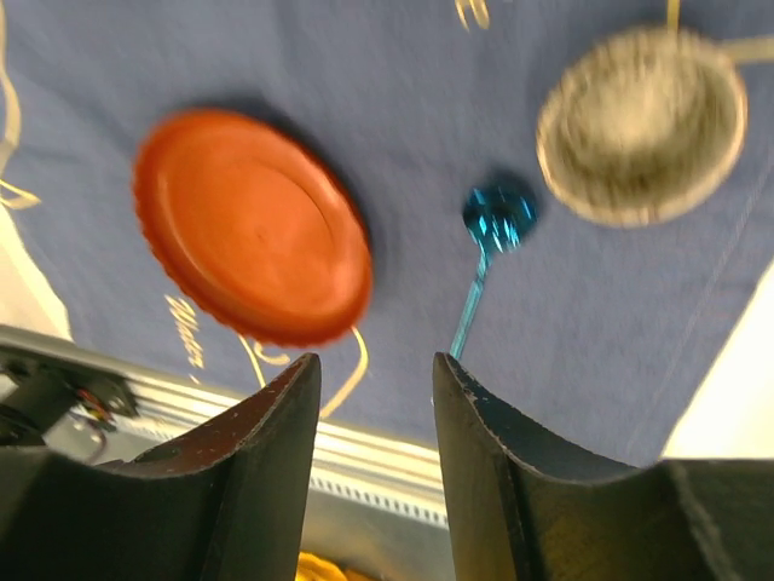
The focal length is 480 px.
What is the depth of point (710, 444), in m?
0.32
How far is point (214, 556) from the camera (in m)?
0.06
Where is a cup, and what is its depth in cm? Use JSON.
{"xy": [641, 127], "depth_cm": 20.8}
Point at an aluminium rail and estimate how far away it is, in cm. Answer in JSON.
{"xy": [363, 454], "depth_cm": 46.5}
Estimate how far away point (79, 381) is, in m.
0.55
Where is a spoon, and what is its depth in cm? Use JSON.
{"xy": [494, 219], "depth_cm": 24.1}
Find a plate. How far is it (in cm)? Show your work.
Pixel: (248, 230)
Opposite edges: (149, 138), (357, 320)
Apparent size = sqrt((357 - 149)^2 + (320 - 138)^2) = 276 px
Real size: about 17.1 cm
Distance from the camera = focal length * real size / apparent size = 480 * 17.1 / 276 = 29.7 cm
